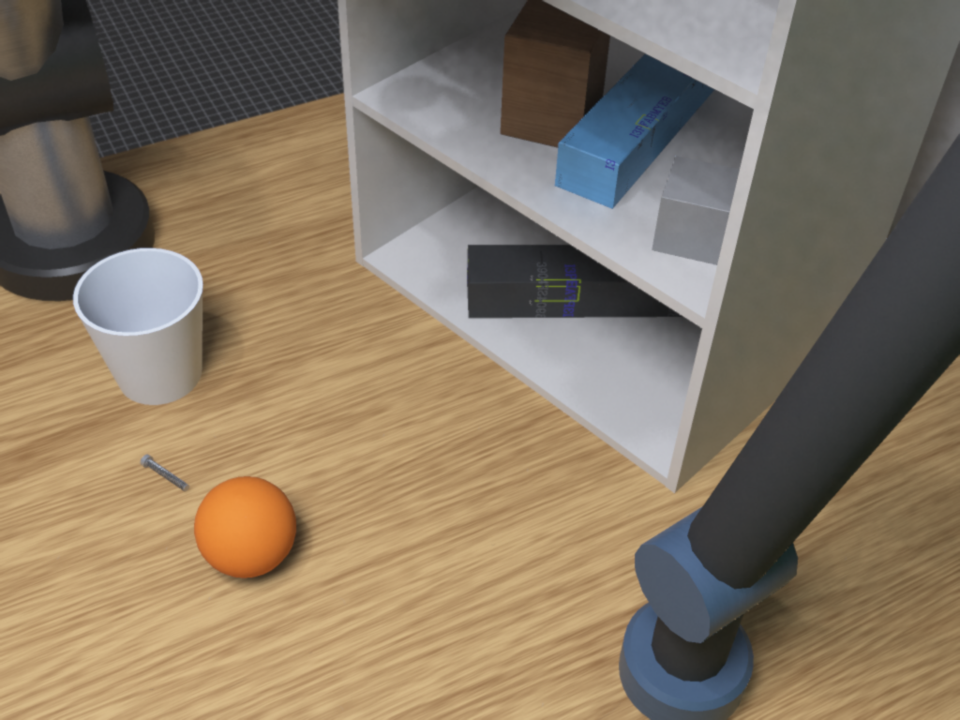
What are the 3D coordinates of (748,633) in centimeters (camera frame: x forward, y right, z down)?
(76.9, 17.7, 18.0)

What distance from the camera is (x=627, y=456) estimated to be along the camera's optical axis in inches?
34.05

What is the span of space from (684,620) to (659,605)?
0.021 metres

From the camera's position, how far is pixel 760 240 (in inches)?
27.43

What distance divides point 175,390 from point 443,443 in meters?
0.207

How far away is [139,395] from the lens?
0.880m

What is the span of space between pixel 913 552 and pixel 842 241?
22.3cm

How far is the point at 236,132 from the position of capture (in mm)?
1127

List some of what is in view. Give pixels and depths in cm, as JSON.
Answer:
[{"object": "bolt", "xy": [163, 472], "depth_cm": 83.8}]

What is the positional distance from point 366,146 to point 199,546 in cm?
34.3

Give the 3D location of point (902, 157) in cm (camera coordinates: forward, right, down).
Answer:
(81.4, 29.4, -14.1)

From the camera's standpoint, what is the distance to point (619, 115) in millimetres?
803

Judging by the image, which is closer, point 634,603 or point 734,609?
point 734,609

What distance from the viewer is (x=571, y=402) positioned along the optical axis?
891 millimetres

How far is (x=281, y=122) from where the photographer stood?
3.741 feet

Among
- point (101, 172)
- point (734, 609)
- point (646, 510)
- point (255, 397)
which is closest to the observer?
point (734, 609)

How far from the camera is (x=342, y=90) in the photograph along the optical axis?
2671 millimetres

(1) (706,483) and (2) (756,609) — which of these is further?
(1) (706,483)
